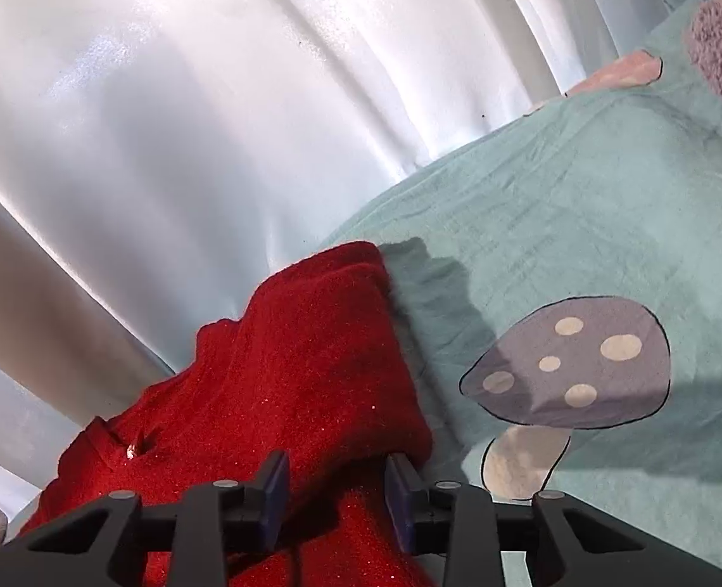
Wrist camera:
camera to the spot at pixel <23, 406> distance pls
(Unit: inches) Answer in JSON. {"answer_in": 17.5}
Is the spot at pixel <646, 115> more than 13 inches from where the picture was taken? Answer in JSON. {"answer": false}
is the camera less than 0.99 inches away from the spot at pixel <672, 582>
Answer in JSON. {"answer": false}
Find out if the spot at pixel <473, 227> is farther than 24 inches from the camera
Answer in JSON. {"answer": false}
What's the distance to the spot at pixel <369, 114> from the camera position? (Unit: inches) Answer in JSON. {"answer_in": 16.1}
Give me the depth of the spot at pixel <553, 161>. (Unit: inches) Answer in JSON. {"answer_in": 11.5}
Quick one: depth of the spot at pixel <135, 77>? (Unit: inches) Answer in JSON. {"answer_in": 13.3}
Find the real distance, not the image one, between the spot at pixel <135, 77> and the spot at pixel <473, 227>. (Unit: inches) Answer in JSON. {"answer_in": 11.7}
